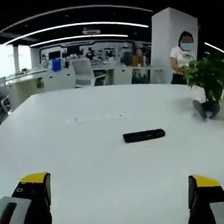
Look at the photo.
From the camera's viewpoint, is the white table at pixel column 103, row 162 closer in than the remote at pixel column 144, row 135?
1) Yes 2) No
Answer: 1
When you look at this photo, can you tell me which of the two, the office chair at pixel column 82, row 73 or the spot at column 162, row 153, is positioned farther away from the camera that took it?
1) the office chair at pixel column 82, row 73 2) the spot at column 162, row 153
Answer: 1
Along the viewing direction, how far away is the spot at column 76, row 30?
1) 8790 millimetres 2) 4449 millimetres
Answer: 2
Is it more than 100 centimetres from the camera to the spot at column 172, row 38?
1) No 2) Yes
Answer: 2
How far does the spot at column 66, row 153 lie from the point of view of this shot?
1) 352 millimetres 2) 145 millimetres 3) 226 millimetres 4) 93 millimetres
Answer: 1
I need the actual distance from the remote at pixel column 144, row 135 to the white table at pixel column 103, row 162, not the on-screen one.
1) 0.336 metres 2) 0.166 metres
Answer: 2
